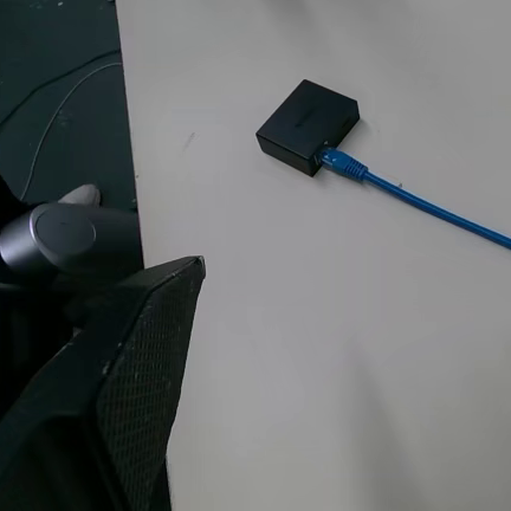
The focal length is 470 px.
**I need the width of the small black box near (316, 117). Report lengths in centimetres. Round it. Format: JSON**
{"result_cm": 6}

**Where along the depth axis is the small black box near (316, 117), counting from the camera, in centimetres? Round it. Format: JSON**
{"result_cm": 29}

